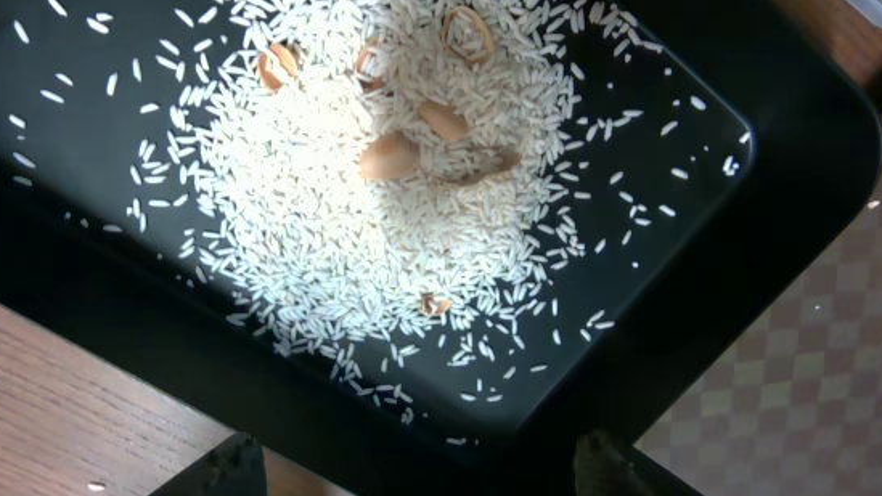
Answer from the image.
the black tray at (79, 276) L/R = left
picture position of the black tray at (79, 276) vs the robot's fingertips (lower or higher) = higher
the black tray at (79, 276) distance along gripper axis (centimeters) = 8.1
